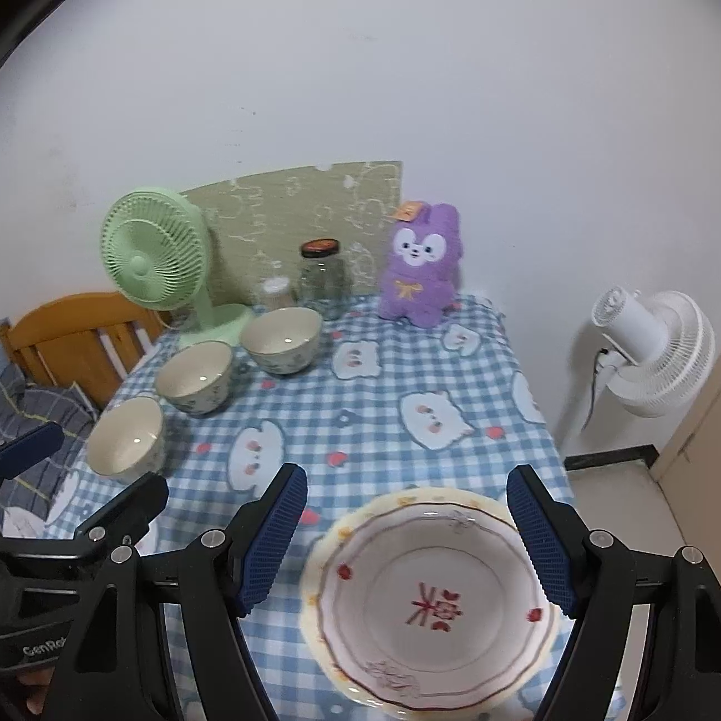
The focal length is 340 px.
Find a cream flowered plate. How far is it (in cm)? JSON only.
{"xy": [428, 614], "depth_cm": 22.6}
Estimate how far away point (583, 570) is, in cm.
6.6
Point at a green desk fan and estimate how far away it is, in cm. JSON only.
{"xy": [154, 234], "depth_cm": 34.9}
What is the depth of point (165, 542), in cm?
27.8
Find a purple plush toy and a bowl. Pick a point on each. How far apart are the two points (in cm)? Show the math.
Purple plush toy: at (425, 246), depth ≈ 53.8 cm
Bowl: at (194, 379), depth ≈ 44.1 cm
Difference in the image plane ≈ 41.3 cm
Depth difference = 53.8 - 44.1 = 9.7 cm
Distance = sqrt(difference in the image plane^2 + depth difference^2) = sqrt(41.3^2 + 9.7^2) = 42.4 cm
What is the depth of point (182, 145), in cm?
43.2
